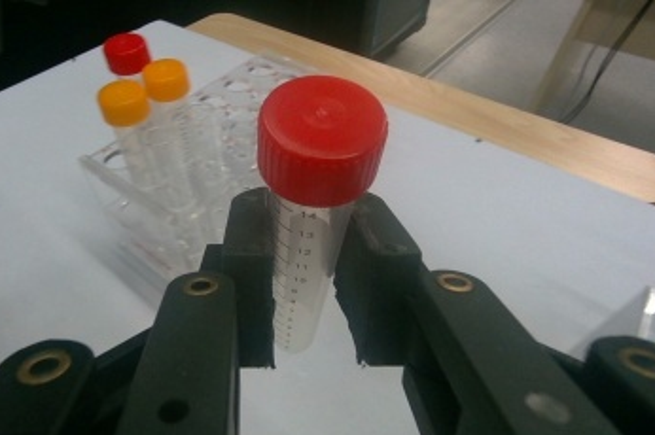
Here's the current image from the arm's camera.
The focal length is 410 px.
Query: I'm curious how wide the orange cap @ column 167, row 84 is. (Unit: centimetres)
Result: 1.9
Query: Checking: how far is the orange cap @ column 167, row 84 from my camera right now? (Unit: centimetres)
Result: 18.4
